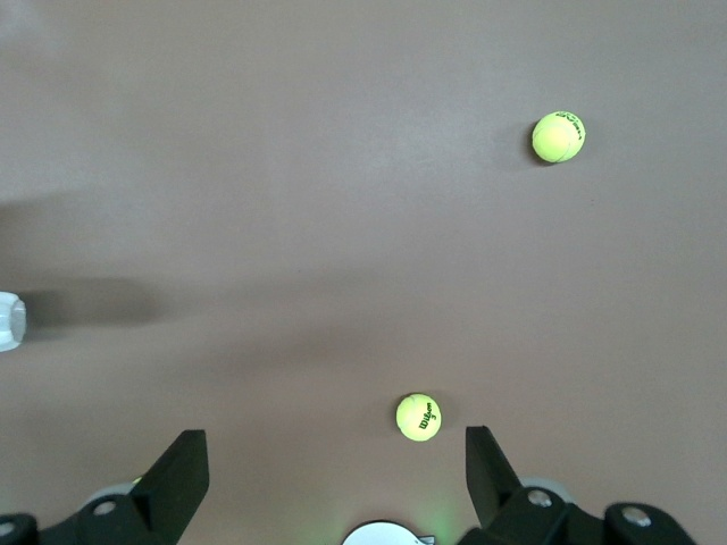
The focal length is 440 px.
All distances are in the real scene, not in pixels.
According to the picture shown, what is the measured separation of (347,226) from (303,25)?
28.8 cm

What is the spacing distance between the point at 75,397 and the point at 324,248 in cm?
48.5

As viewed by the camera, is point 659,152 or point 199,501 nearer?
point 199,501

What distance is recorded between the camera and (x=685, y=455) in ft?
2.345

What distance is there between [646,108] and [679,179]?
116 millimetres

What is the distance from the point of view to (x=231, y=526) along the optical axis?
0.753m

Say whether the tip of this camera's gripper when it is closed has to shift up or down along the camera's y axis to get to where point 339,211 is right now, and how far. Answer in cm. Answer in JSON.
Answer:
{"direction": "up", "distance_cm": 15.3}

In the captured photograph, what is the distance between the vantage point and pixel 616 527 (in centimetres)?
9.3

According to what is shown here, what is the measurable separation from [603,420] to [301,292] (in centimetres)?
52.9

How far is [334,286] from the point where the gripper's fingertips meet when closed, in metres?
0.517

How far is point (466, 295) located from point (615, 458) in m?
0.375

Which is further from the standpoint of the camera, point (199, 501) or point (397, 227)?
point (397, 227)

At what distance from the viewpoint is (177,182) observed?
654mm

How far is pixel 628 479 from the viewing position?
0.724m

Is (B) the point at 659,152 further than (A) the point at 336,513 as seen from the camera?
No

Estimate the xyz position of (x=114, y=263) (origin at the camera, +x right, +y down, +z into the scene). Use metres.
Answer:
(-0.391, -0.016, 0.678)

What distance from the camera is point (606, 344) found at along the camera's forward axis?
68.5 cm

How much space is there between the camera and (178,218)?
0.663 meters

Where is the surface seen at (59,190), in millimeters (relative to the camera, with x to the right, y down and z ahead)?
(-464, -128, 659)

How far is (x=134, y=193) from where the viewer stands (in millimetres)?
658

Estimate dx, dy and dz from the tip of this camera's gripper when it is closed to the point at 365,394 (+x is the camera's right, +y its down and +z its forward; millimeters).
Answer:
(9, 134, 543)

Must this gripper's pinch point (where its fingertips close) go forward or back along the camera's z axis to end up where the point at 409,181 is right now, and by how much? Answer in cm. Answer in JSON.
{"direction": "forward", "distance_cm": 48.4}

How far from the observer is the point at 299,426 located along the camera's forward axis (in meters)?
0.719

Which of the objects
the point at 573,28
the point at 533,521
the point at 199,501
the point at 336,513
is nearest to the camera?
the point at 533,521

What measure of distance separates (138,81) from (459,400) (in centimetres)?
68.4

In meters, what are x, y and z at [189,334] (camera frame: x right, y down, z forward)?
(-0.281, 0.095, 0.695)

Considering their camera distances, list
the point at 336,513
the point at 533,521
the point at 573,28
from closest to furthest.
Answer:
the point at 533,521, the point at 573,28, the point at 336,513
